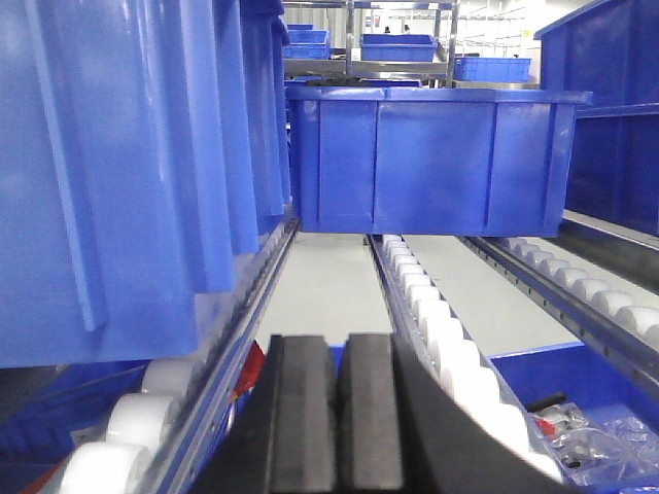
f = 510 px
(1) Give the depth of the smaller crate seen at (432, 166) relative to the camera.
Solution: About 0.60 m.
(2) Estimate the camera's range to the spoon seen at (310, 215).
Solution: The camera can't see the spoon from here.
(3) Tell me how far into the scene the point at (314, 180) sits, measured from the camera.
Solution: About 0.61 m.
